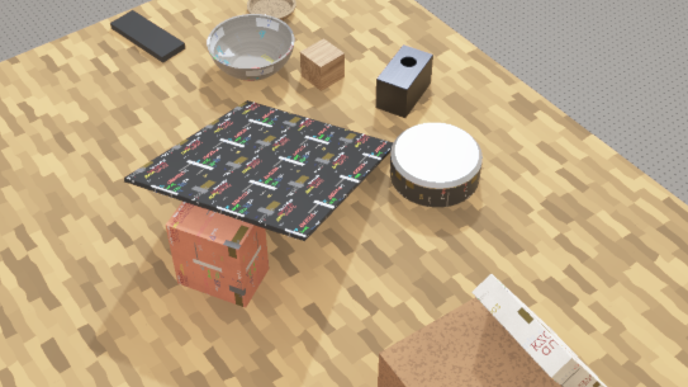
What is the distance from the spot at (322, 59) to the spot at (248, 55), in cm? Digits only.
9.7
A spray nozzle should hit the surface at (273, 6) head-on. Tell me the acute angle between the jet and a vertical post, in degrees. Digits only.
0
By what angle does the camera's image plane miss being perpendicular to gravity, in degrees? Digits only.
42
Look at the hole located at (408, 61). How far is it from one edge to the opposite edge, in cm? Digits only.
1.7
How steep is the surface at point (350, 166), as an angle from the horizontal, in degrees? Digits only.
23
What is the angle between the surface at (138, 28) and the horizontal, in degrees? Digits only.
0
